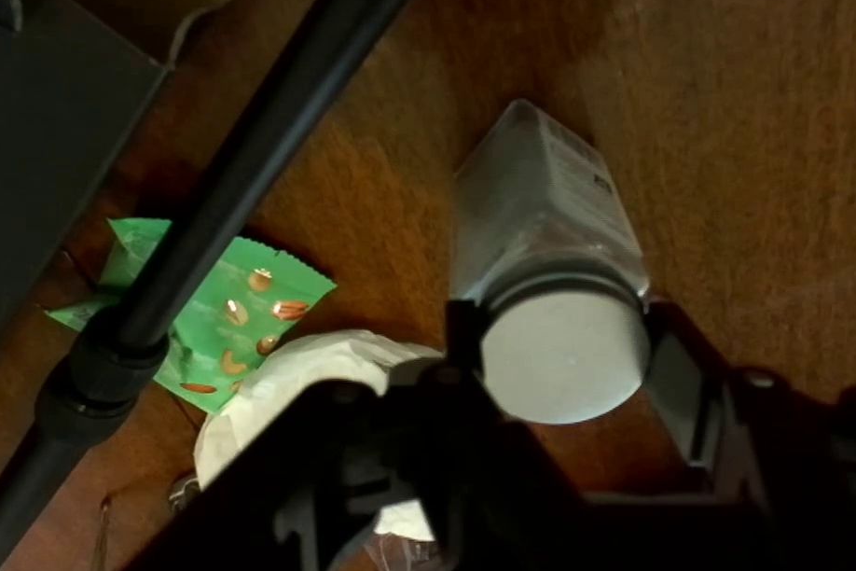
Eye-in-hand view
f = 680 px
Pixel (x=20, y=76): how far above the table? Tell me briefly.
Measured up from the table, pixel (x=20, y=76) is at 6.7 cm.
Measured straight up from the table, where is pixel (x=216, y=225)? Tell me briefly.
Pixel (x=216, y=225) is 4.9 cm above the table.
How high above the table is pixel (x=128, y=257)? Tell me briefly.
Relative to the table, the height of pixel (x=128, y=257) is 2.1 cm.
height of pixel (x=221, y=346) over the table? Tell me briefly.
Relative to the table, the height of pixel (x=221, y=346) is 2.1 cm.
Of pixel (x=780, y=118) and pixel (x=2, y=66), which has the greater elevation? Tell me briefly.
The one that's higher is pixel (x=2, y=66).
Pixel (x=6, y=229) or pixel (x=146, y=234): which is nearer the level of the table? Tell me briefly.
The one that's lower is pixel (x=146, y=234).
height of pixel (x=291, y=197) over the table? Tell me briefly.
Pixel (x=291, y=197) is 0.0 cm above the table.
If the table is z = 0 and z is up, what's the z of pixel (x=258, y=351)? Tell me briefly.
Pixel (x=258, y=351) is 1.5 cm above the table.
